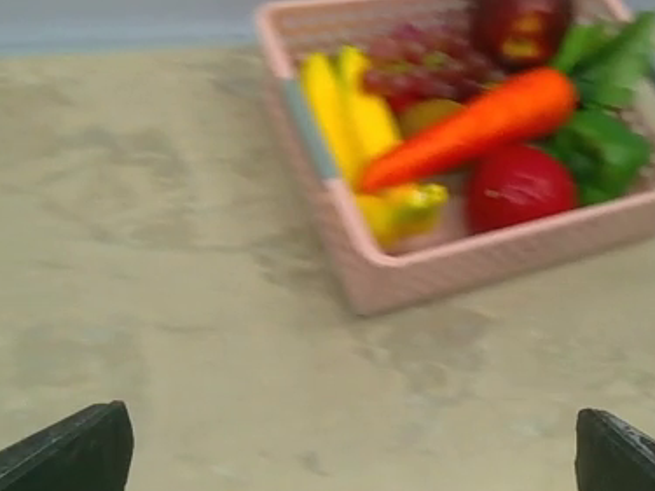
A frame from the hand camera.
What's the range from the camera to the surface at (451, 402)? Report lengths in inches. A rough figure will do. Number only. 19
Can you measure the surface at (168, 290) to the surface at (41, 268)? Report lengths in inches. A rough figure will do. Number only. 3
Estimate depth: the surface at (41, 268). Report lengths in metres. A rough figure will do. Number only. 0.47
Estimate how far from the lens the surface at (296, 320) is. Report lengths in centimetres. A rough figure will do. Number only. 49
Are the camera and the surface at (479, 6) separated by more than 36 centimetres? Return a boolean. true
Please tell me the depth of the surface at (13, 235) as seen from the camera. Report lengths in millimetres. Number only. 483
